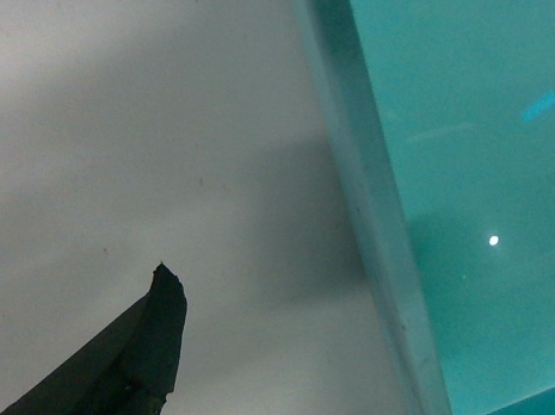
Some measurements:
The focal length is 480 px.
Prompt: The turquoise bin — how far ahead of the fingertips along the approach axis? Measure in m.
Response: Close to 0.079 m.

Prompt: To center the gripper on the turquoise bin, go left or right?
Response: That's right.

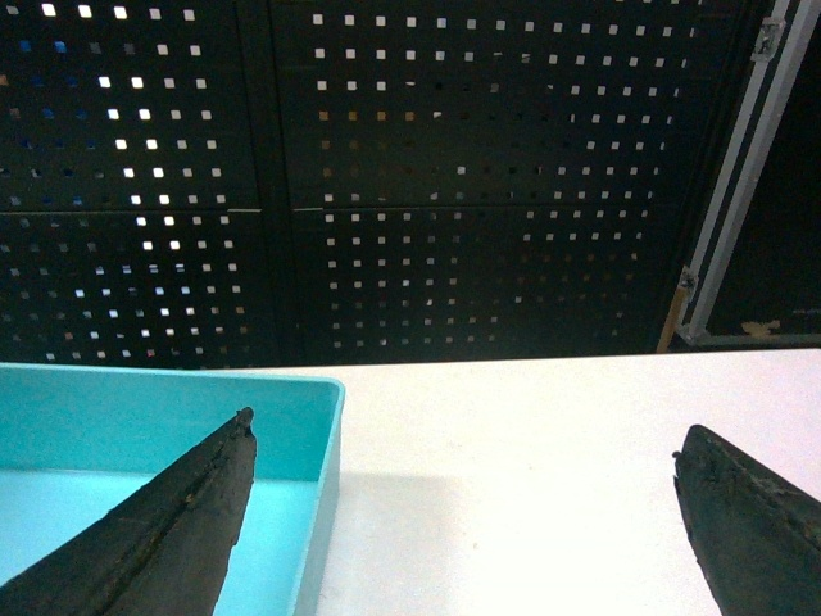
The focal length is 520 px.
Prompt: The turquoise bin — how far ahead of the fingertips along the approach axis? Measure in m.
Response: Close to 0.214 m.

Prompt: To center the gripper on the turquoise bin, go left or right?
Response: That's left.

